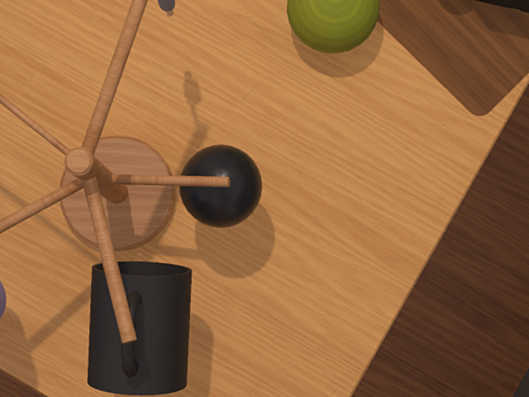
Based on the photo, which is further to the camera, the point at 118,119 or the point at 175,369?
the point at 118,119

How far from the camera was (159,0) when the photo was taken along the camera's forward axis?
91.3 cm

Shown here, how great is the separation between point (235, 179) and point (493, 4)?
0.993 feet

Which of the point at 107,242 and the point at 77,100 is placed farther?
the point at 77,100

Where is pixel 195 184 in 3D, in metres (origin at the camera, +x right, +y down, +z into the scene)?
(-0.053, -0.010, 0.921)

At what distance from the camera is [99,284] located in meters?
0.903

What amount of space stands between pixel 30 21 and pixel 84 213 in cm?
18.0

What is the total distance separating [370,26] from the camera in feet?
3.331

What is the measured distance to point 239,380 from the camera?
1.040 m

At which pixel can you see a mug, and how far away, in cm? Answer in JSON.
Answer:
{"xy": [152, 327], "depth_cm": 89.5}

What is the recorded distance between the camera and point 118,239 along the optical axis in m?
1.038

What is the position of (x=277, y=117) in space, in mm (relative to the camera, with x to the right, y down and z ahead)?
(11, -71, 1062)

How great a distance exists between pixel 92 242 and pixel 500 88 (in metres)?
0.380

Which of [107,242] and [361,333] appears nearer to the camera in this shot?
[107,242]

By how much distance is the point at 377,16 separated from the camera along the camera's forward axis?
1022 millimetres

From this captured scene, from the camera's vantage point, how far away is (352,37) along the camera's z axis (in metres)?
1.010

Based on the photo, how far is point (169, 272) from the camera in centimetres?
95.7

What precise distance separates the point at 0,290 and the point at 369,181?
0.330 m
